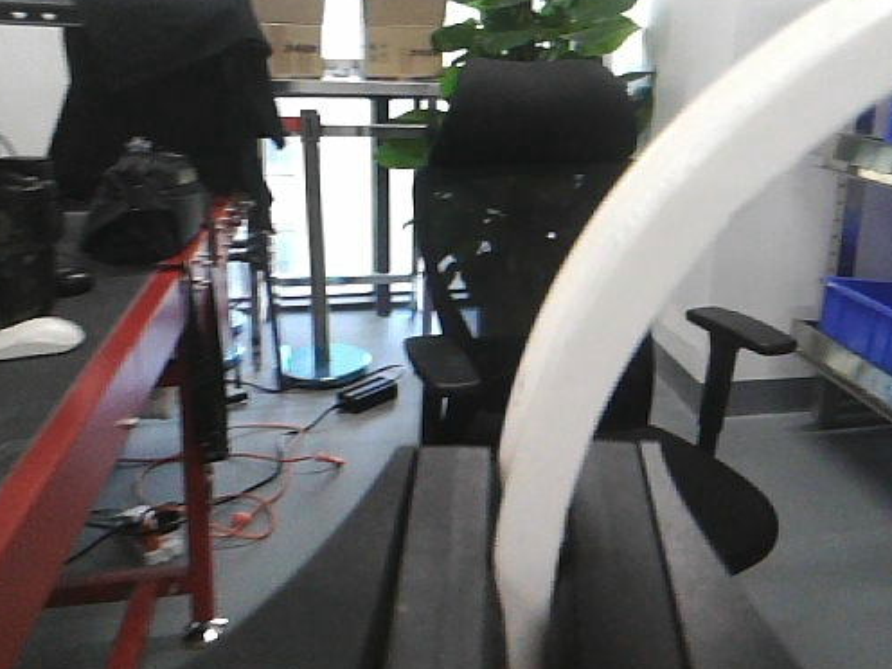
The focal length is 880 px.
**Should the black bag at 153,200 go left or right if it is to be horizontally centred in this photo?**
right

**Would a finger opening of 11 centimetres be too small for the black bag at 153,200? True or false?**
true

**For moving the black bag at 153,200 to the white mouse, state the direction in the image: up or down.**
down

